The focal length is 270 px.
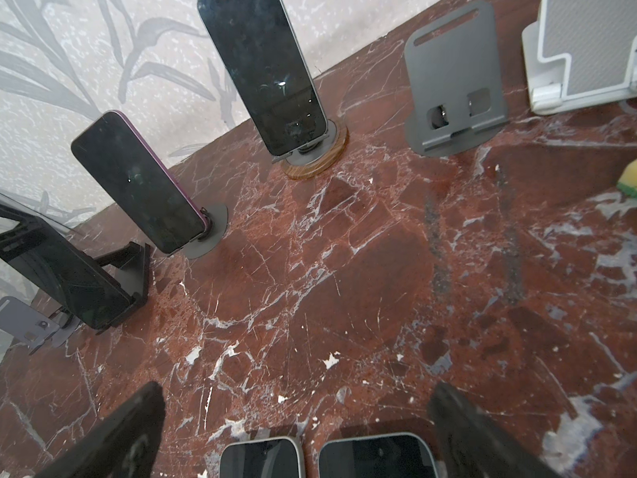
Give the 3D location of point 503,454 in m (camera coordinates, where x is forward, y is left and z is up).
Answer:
(0.066, -0.042, -0.047)

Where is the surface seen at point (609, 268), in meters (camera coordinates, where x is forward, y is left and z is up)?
(0.173, -0.167, -0.016)

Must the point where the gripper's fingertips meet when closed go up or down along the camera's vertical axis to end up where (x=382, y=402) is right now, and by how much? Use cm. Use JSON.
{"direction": "down", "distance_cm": 5.2}

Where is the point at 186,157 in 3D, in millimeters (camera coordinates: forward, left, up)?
(564, 290, 166)

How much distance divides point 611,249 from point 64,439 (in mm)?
546

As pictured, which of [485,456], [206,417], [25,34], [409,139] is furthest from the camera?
[25,34]

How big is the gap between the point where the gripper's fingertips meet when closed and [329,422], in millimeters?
124

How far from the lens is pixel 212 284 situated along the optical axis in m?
0.312

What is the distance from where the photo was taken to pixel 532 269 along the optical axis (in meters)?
0.188

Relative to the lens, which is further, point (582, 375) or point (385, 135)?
point (385, 135)

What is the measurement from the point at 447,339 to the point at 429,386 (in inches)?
1.21

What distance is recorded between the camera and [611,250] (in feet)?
0.579

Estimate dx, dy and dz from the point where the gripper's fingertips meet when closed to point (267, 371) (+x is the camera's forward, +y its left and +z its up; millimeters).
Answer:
(137, 35, -57)

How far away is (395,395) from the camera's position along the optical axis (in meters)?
0.185

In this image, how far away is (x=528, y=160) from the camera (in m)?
0.223

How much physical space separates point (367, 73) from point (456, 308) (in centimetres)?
30.9

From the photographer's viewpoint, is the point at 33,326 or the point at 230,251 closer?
the point at 230,251

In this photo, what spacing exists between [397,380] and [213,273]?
23.1 cm

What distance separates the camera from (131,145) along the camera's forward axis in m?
0.263

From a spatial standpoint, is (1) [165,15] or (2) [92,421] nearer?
(2) [92,421]

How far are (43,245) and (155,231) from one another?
0.130 meters

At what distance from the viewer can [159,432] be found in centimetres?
8.6

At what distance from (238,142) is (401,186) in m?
0.300

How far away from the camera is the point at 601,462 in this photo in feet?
0.458

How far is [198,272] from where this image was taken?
334 millimetres

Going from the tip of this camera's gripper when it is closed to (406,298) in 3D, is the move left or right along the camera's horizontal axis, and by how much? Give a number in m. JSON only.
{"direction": "right", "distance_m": 0.075}

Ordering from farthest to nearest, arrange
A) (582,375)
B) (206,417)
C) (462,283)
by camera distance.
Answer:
(206,417) > (462,283) > (582,375)
